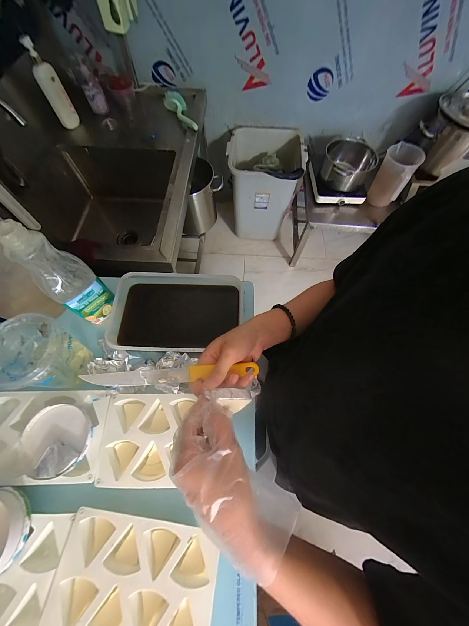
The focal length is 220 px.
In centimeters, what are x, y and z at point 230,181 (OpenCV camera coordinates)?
(-3.1, -93.0, 159.4)

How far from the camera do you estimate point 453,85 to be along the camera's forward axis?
1.243 metres

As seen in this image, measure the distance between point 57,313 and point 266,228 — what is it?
135.2 centimetres

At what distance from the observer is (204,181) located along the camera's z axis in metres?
1.278

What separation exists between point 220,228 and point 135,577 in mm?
1678

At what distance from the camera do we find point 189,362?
1.423 feet

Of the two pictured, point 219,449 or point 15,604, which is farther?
point 15,604

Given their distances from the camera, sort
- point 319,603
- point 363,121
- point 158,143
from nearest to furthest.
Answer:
point 319,603 → point 158,143 → point 363,121

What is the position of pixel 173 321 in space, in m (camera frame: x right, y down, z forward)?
(-0.141, 0.020, 0.505)

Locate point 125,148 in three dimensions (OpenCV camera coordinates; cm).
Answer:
(-44.3, -66.7, 91.1)

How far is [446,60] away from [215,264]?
5.168ft

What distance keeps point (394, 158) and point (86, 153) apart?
146.8 cm

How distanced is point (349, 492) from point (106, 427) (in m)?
0.422

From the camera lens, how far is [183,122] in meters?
0.951

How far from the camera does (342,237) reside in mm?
1649

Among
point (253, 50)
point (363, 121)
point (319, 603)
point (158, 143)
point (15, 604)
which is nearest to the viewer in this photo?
point (319, 603)

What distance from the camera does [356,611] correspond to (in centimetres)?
19.1

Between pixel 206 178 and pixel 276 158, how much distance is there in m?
0.439

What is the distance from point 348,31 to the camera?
117.2 cm

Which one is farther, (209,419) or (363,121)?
(363,121)

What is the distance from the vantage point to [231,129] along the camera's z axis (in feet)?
4.288

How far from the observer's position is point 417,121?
1432mm

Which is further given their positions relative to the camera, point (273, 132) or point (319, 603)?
point (273, 132)
